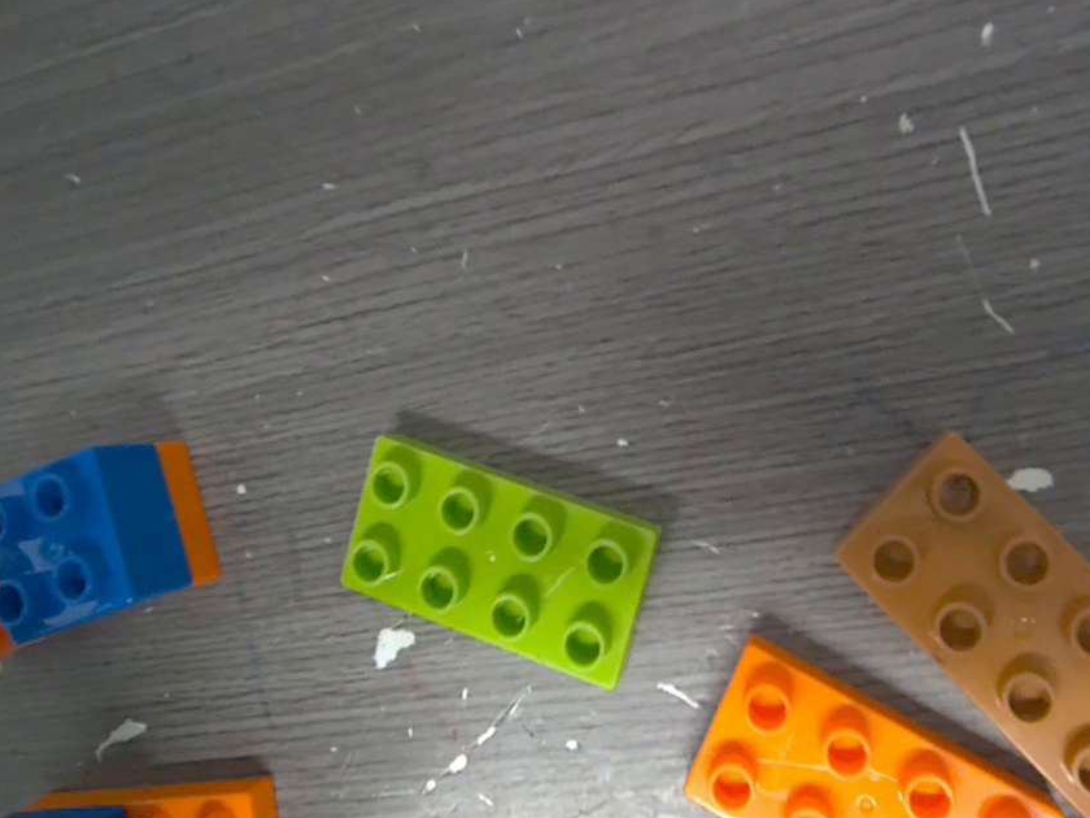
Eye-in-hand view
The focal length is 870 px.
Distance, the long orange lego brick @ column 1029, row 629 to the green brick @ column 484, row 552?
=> roughly 104 millimeters
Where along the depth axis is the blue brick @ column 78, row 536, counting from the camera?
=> roughly 179 millimeters
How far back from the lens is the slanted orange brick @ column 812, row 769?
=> roughly 166 millimeters
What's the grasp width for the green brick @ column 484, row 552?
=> roughly 32 millimeters
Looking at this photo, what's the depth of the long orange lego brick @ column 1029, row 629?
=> roughly 156 millimeters
